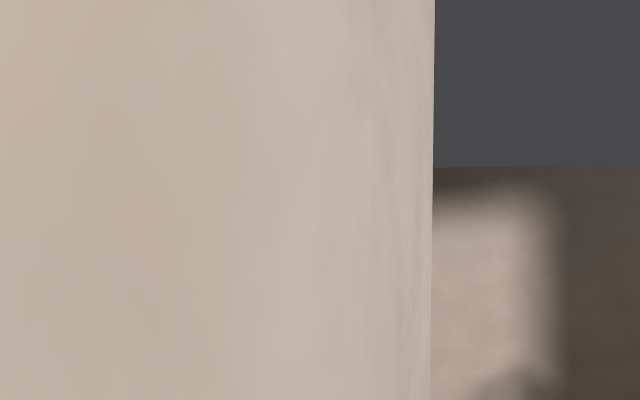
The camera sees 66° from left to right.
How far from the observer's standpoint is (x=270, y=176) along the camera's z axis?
0.906 feet

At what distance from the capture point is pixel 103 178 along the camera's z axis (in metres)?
0.153

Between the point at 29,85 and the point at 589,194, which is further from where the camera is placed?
the point at 589,194

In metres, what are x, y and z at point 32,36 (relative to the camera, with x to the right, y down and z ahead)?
(-0.076, -0.043, 0.129)

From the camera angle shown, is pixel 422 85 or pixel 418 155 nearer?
pixel 418 155

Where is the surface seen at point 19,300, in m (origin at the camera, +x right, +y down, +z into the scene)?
(-0.077, 0.026, 0.125)

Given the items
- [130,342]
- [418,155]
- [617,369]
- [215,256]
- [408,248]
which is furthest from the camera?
[617,369]

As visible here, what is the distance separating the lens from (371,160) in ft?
1.763

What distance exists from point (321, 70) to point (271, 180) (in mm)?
126

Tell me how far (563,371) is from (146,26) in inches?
124.53

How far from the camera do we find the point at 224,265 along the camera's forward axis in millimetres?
227

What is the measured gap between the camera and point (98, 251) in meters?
0.151

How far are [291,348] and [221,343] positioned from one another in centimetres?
9.3

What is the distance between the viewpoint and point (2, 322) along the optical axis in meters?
0.121

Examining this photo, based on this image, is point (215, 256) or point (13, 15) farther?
point (215, 256)

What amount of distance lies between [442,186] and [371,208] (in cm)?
264.6

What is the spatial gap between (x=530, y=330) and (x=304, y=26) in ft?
9.677

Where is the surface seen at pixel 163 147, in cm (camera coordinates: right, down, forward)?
(-5.8, -2.0, 18.2)

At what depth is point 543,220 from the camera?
9.472ft

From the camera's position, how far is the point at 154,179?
0.177 meters

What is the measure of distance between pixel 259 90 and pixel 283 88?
3.5 centimetres

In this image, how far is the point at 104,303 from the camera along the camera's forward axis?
0.154 metres

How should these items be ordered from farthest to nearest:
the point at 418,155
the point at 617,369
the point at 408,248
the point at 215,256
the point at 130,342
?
the point at 617,369, the point at 418,155, the point at 408,248, the point at 215,256, the point at 130,342
